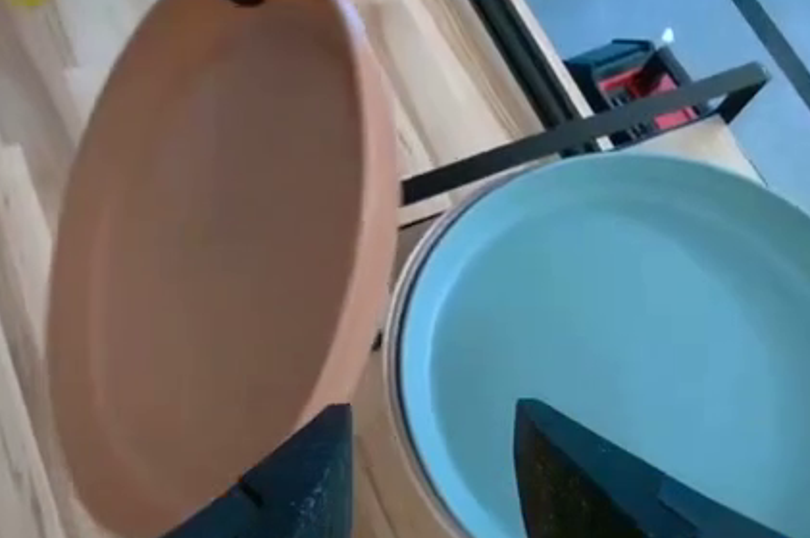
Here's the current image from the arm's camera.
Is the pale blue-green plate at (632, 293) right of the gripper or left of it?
Right
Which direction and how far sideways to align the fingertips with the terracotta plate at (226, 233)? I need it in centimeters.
Left by 6.2 centimeters
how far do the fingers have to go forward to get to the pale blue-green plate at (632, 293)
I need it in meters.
0.154 meters
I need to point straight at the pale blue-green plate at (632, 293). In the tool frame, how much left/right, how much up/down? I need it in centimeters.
Right by 9.6 centimeters, then down by 2.5 centimeters
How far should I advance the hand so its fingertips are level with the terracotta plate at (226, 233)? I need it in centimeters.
11.0 centimeters
